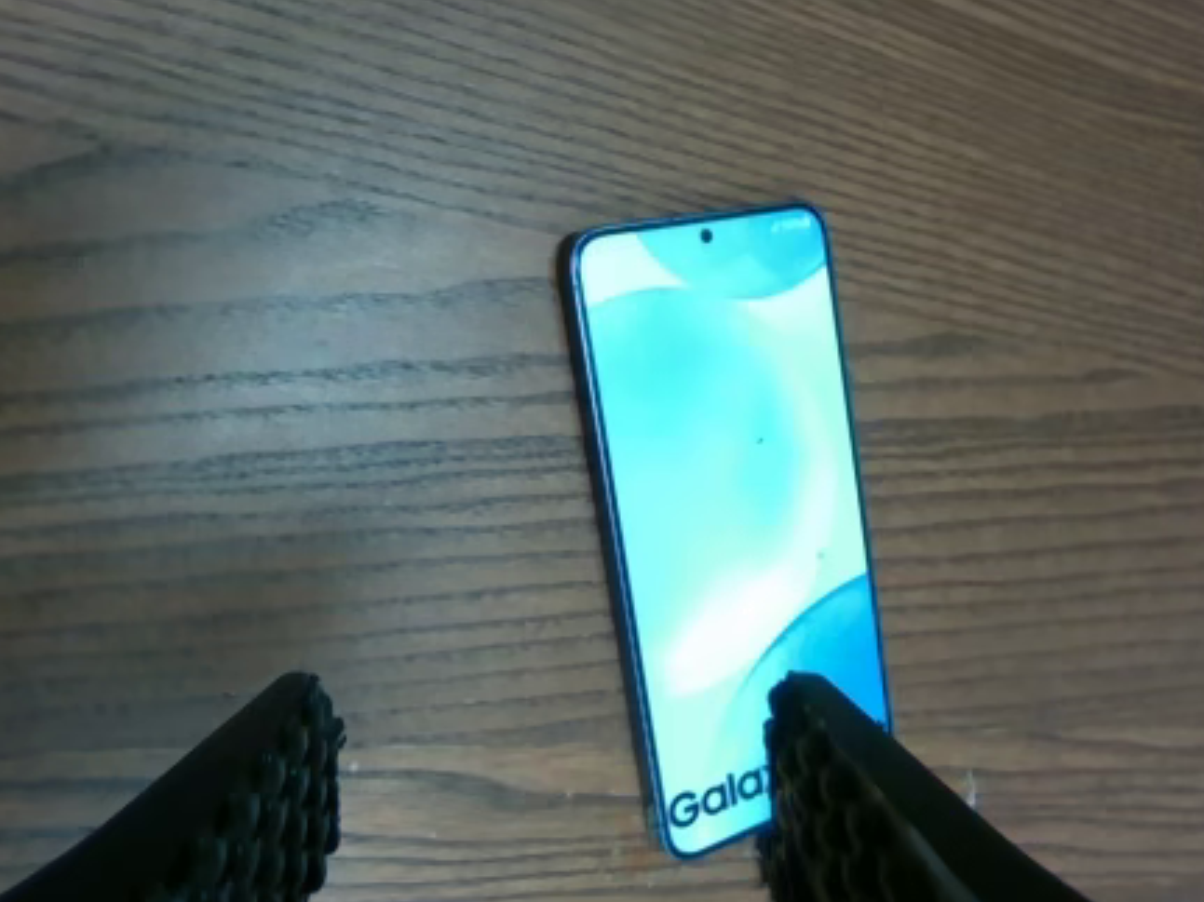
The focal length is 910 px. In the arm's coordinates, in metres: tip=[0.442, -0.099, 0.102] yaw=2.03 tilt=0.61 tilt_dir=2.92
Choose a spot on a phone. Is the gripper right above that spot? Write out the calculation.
Phone: at (696, 291)
Spot straight below the gripper: (313, 558)
Gap right in the picture: about 0.091 m
Gap up in the picture: about 0.063 m
Picture right, in the arm's axes = (cos(yaw), sin(yaw)) = (cos(2.03), sin(2.03)) = (-0.443, 0.896)
Picture up, in the arm's axes = (-sin(yaw), cos(yaw)) = (-0.896, -0.443)
Move = gap right * picture right + gap up * picture up = 0.091 * (-0.443, 0.896) + 0.063 * (-0.896, -0.443) = (-0.097, 0.054) m
Goal = tip + move = (0.442, -0.099) + (-0.097, 0.054) = (0.345, -0.045) m
Distance to move = sqrt((-0.097)^2 + 0.054^2) = 0.111 m
Lined up (within 0.02 m)? 0.111 >= 0.02, so no
